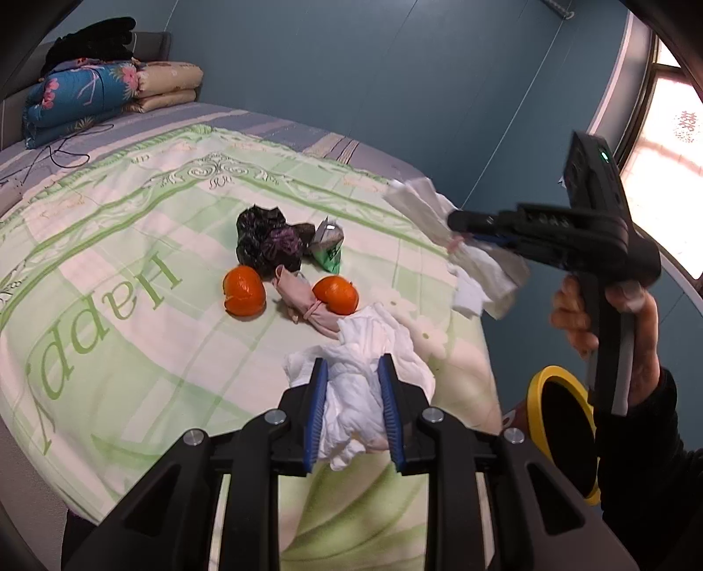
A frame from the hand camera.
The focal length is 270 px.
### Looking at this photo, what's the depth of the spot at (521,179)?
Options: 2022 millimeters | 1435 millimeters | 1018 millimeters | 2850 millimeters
1018 millimeters

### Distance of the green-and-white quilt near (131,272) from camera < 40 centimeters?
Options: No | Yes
Yes

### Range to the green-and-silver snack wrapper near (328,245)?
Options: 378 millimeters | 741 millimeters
378 millimeters

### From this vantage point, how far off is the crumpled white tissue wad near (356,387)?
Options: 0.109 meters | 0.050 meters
0.109 meters

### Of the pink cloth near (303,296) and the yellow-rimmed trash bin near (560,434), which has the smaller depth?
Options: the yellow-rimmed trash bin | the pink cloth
the pink cloth

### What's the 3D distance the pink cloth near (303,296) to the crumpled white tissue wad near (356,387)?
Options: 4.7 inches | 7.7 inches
7.7 inches

